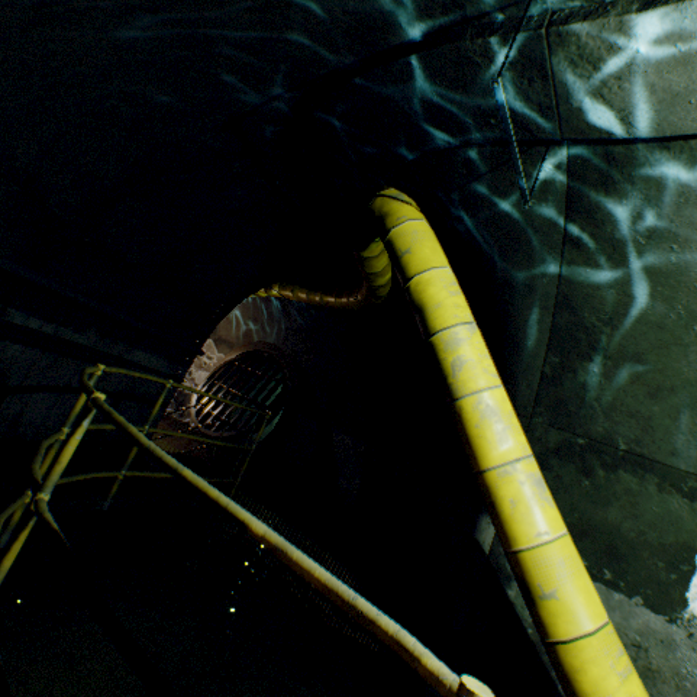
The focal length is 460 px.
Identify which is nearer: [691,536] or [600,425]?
[691,536]

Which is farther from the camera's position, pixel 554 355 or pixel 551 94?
pixel 554 355

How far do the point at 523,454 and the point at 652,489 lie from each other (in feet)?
4.09

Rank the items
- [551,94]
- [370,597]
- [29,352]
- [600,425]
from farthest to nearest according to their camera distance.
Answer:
[370,597]
[29,352]
[600,425]
[551,94]

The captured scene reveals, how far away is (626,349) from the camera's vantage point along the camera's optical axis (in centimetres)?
357

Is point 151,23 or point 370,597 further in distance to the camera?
point 370,597

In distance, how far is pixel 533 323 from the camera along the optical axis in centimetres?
398

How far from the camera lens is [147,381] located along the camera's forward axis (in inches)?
254

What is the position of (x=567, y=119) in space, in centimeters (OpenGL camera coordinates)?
(132, 139, -265)

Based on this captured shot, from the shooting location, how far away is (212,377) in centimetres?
1249

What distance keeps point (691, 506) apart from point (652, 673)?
1109 millimetres

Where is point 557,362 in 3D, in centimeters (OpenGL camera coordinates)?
(177, -10, -393)

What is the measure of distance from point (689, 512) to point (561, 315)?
1.62 metres

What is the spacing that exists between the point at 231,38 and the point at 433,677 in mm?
3505

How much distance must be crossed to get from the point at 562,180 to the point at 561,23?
4.07 ft

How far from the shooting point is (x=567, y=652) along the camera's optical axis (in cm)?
277

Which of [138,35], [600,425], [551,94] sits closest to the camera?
[551,94]

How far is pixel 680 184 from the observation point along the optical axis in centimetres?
278

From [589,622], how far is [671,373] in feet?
5.98

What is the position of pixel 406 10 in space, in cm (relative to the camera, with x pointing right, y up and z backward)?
(33, 192, -244)

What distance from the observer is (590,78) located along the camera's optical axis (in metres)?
2.33

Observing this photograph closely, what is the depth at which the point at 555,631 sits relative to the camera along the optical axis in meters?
2.81

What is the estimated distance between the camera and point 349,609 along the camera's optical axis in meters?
1.21
